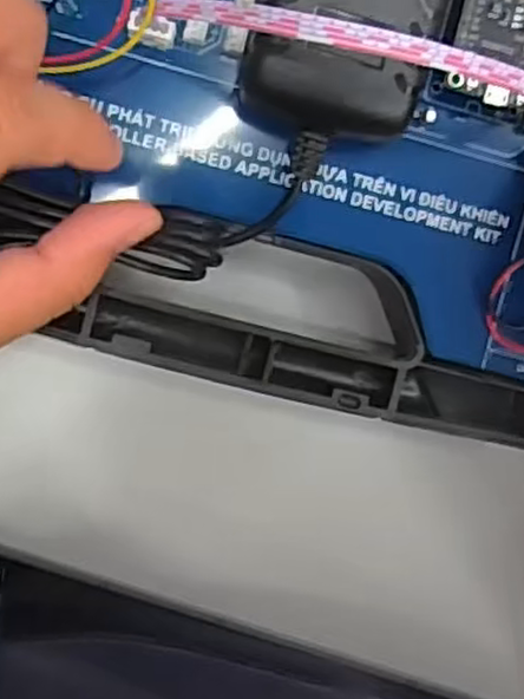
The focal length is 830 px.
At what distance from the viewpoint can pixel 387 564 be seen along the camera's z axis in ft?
1.03

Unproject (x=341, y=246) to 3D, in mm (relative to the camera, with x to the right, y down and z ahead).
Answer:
(25, -32, 256)

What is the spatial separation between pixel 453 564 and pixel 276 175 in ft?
0.54

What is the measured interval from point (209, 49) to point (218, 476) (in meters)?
0.15

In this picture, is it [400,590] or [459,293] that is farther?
[400,590]

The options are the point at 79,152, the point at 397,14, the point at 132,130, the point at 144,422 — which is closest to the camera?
the point at 79,152

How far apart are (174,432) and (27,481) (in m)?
0.05

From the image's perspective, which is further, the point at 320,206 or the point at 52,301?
the point at 320,206

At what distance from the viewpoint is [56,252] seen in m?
0.19

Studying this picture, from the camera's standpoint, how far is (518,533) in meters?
0.32

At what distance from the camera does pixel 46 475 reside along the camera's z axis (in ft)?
0.95

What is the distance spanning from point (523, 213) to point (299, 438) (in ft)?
0.36

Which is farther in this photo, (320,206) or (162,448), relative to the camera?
(162,448)

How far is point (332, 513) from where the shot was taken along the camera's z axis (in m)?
0.31

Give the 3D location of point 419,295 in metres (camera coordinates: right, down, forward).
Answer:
(0.050, -0.017, 0.261)

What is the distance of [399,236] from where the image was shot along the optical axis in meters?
0.26

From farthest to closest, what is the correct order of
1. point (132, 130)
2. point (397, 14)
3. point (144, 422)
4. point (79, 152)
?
point (144, 422) > point (132, 130) > point (397, 14) > point (79, 152)

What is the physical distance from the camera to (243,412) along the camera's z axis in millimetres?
295

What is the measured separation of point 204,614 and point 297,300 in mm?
116

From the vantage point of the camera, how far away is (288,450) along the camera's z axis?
0.986 feet

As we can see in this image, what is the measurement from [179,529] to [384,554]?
7.8 cm

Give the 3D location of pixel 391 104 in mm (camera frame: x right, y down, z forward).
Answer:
(35, -67, 222)

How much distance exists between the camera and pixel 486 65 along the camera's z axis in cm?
18.9
